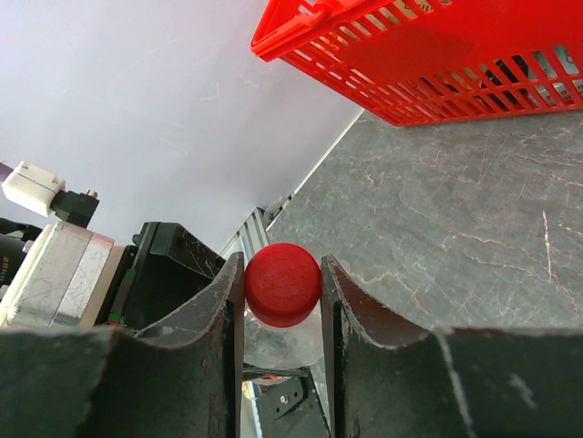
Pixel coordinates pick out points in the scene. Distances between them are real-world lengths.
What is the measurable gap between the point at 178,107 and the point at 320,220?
306 mm

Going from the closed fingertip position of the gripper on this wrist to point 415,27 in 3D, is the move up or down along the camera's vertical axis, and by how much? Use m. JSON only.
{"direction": "up", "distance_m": 0.176}

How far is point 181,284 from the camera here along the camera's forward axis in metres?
0.222

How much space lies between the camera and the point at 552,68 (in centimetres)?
29.8

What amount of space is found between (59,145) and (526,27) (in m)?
0.652

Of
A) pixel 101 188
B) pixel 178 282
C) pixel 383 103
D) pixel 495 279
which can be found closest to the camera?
pixel 178 282

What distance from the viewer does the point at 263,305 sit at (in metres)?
0.130

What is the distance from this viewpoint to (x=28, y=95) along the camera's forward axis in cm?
53.8

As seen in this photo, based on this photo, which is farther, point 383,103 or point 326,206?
point 326,206

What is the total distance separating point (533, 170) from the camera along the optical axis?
13.87 inches

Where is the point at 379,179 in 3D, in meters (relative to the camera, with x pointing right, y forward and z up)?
(0.129, 0.517, 0.059)

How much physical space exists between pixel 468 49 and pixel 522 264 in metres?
0.198

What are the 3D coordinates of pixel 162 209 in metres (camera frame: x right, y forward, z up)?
(-0.256, 0.716, 0.022)

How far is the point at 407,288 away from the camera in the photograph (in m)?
0.414

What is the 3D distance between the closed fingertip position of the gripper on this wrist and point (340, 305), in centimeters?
5.8

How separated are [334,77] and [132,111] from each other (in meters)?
0.355

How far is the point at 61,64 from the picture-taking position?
1.720ft

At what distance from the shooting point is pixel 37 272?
136 millimetres

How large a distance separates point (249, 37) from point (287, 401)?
546mm

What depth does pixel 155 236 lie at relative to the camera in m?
0.206

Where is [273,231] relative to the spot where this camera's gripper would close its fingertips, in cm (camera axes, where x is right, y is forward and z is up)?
(-2.9, 53.8, -0.4)

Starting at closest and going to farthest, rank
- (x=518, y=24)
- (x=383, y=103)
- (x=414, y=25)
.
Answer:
(x=518, y=24), (x=414, y=25), (x=383, y=103)

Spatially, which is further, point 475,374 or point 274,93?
point 274,93

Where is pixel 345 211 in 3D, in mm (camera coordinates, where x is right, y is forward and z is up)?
(85, 548, 14)

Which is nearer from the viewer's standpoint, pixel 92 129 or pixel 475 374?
pixel 475 374

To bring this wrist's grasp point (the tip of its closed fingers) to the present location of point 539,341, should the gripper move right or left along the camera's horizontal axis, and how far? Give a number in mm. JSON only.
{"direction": "right", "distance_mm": 26}

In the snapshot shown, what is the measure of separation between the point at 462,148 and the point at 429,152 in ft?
0.148
